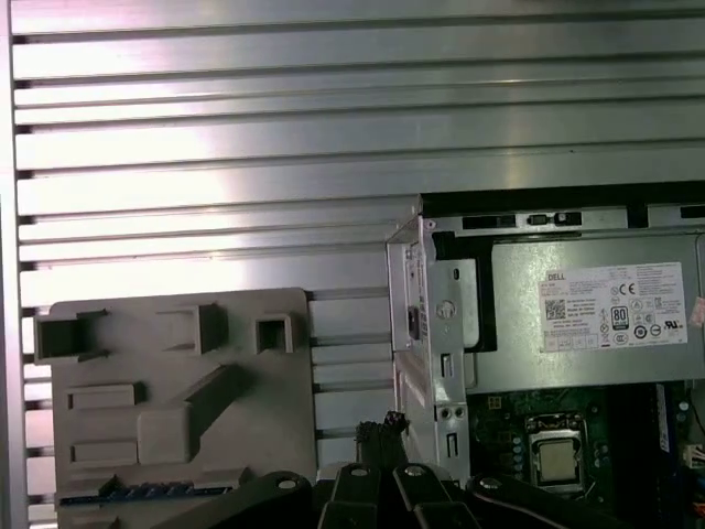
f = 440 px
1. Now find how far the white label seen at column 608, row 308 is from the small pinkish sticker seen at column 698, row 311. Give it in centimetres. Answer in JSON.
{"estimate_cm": 5}
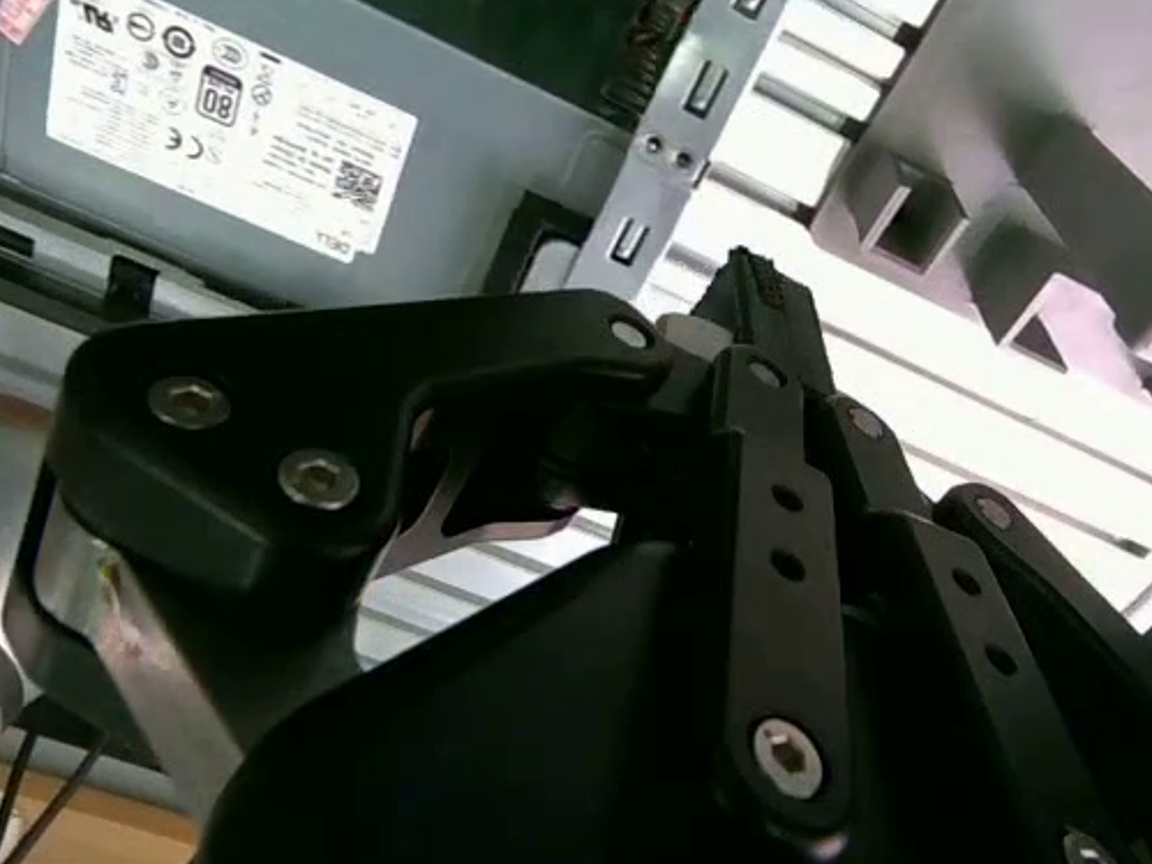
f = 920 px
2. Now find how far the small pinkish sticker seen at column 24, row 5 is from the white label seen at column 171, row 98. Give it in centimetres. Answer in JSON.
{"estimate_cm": 3}
